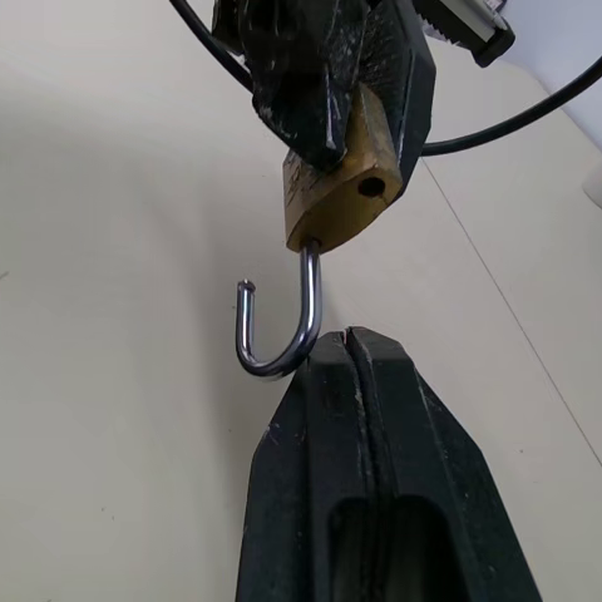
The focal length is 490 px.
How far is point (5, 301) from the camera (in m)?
0.23
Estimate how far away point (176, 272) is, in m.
0.28
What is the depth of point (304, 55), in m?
0.08
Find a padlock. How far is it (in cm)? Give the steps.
Pixel: (334, 196)
Endpoints: (285, 235), (389, 128)
Span in the image = √((389 - 285)² + (235 - 128)²) = 149 px
Real span ≈ 2.8 cm
Depth = focal length · real span / span in the image = 490 · 2.8 / 149 = 9.2 cm
